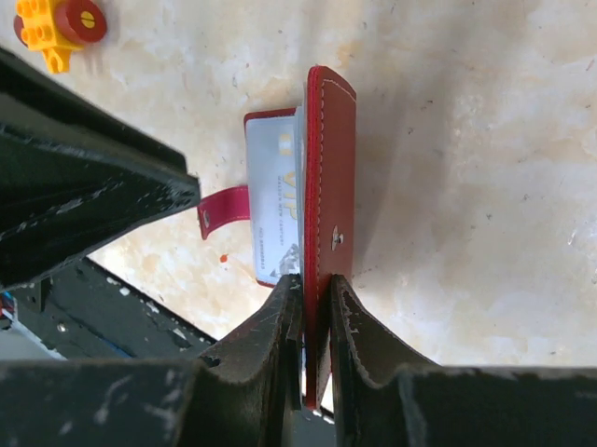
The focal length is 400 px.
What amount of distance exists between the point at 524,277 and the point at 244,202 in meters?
0.158

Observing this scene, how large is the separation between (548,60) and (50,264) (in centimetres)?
21.2

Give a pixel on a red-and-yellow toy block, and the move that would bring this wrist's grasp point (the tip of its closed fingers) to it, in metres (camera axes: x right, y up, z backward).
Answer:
(57, 28), offset (-0.160, 0.146, -0.118)

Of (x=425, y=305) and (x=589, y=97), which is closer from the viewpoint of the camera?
(x=589, y=97)

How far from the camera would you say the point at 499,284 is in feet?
0.614

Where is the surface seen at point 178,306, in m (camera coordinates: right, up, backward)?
(-0.090, -0.063, -0.311)

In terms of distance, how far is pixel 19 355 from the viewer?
45.6 centimetres

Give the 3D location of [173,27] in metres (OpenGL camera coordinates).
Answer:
(-0.076, 0.120, -0.252)

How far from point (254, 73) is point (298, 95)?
0.032m

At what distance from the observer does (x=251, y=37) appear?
0.226m

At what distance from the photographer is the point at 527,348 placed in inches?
7.36

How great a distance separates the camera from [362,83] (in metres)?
0.200

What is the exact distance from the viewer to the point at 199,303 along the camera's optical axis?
29.8 cm

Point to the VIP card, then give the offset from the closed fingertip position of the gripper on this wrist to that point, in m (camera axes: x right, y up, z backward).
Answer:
(271,206), offset (-0.021, 0.031, -0.080)

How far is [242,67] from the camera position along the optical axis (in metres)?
0.233

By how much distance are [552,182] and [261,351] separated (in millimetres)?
152

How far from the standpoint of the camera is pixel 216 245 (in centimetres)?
27.6

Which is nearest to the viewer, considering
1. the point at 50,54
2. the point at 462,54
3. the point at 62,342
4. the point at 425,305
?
the point at 462,54

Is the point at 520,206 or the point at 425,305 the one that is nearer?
the point at 520,206
